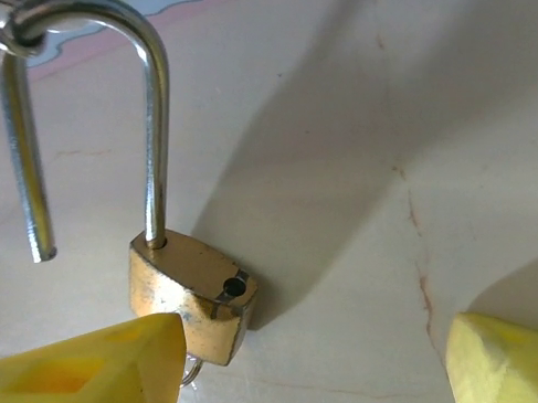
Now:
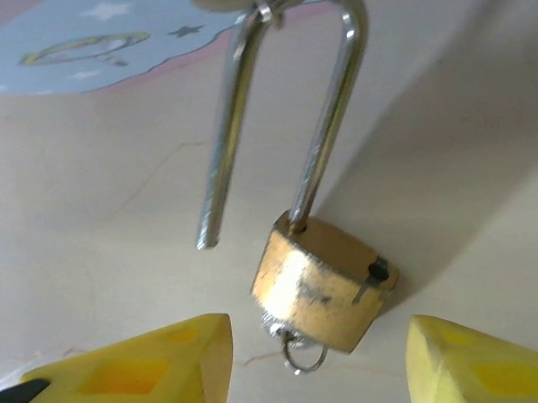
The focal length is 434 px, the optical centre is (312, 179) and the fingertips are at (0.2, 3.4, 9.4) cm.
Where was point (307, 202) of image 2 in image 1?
[158, 220]
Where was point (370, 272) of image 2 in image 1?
[225, 287]
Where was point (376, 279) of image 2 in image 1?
[230, 295]
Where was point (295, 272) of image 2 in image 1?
[155, 289]
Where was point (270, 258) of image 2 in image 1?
[134, 275]
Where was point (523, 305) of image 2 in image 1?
[371, 319]
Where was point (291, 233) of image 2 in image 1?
[149, 250]
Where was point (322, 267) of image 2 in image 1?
[174, 285]
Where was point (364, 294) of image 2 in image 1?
[218, 310]
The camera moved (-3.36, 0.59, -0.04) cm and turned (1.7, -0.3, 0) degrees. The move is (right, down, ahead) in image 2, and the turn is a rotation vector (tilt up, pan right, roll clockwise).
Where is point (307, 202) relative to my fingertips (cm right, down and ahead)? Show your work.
Match in image 1: (158, 220)
Lens distortion: small
Without the rotation = (158, 220) rotated by (-1.7, 0.3, 0) degrees = (160, 233)
Parallax in x = 160 − 307 = -147 px
Pixels from centre = 160 − 312 = -152 px
Depth = (focal length × move right − pixels from centre × move ahead) / parallax = (434 × (-3.36) − (-152) × (-0.04)) / (-147) = (-1458.24 − 6.08) / (-147) = -1464.32 / (-147) = 10.0 cm
Right of the camera = (x − centre x) × depth / focal length = (307 − 312) × 10.0 / 434 = -0.1 cm
Down from the camera = (y − centre y) × depth / focal length = (202 − 179) × 10.0 / 434 = 0.5 cm
From the fingertips = (right, down, depth) − fingertips = (-0.1, 0.5, 10.0) − (0.2, 3.4, 9.4) = (-0.3, -2.9, 0.6) cm
Between the fingers? no
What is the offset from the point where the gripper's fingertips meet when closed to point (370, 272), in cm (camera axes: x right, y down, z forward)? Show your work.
Match in image 1: (225, 287)
Lens distortion: small
Without the rotation = (225, 287) rotated by (-1.7, 0.3, 0) degrees = (227, 301)
Parallax in x = 227 − 370 = -143 px
Pixels from centre = 227 − 312 = -85 px
Depth = (focal length × move right − pixels from centre × move ahead) / parallax = (434 × (-3.36) − (-85) × (-0.04)) / (-143) = (-1458.24 − 3.4) / (-143) = -1461.64 / (-143) = 10.2 cm
Right of the camera = (x − centre x) × depth / focal length = (370 − 312) × 10.2 / 434 = 1.4 cm
Down from the camera = (y − centre y) × depth / focal length = (272 − 179) × 10.2 / 434 = 2.2 cm
From the fingertips = (right, down, depth) − fingertips = (1.4, 2.2, 10.2) − (0.2, 3.4, 9.4) = (1.2, -1.2, 0.8) cm
Between the fingers? maybe
